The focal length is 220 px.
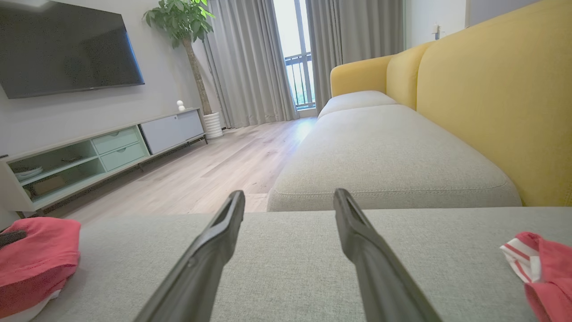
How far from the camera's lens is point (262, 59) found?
3432mm

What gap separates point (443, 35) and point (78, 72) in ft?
9.76

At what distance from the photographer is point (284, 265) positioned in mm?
263

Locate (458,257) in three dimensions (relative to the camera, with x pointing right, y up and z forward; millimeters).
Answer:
(186, -85, 232)

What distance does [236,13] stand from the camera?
325.1cm

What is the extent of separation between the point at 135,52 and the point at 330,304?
3208 millimetres

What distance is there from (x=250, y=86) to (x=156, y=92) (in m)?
1.48

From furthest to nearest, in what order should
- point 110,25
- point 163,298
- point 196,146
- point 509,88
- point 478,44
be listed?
point 196,146 → point 110,25 → point 478,44 → point 509,88 → point 163,298

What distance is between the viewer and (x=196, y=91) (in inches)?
130.54

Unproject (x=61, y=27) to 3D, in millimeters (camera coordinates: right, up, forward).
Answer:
(-1870, 1264, 1699)

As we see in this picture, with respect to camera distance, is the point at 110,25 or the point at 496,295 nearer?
the point at 496,295

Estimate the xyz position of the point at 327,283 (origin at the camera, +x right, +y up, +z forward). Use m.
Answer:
(0.043, -0.109, 0.227)

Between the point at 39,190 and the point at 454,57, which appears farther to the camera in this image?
the point at 39,190

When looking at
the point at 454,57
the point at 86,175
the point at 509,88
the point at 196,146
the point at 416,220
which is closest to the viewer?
the point at 416,220

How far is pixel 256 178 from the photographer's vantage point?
5.176ft

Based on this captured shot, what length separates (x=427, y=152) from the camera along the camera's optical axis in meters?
0.56

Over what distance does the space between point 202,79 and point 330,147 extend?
3.15 metres

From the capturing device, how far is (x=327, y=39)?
3.09m

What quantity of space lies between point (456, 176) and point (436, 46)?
2.962 ft

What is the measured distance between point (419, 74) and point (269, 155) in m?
1.27

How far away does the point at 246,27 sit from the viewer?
3.30 meters

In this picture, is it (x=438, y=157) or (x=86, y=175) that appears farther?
(x=86, y=175)

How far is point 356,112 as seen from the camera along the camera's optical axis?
46.94 inches
